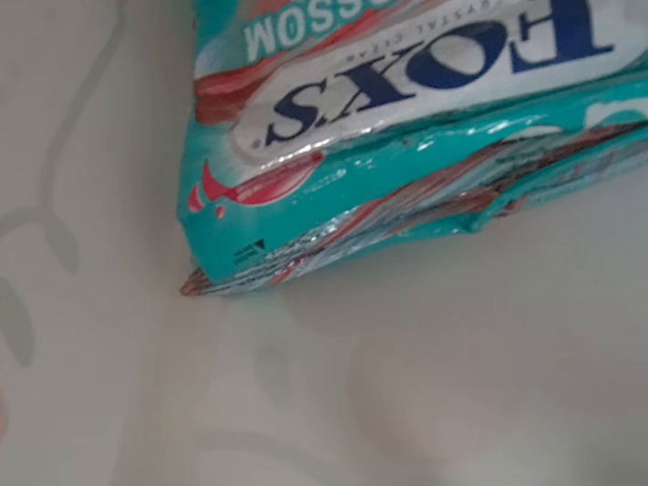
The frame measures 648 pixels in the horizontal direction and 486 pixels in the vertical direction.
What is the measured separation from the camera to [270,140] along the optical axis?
155mm

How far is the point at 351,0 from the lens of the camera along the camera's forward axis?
0.506 feet

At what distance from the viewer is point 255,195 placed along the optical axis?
0.511 ft

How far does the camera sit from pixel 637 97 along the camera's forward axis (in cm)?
12.2

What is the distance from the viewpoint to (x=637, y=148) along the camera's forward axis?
5.40 inches

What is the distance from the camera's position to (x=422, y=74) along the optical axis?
0.140 m

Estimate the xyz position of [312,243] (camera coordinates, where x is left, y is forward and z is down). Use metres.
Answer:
(0.004, 0.158, 0.001)

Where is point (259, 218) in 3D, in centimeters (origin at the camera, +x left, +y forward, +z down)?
(1.8, 15.7, -0.5)

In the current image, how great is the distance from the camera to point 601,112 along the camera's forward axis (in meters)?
0.124

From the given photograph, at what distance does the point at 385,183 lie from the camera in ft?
0.474

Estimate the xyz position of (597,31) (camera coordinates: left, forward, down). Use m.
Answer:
(-0.050, 0.127, -0.036)

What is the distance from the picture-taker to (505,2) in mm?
136
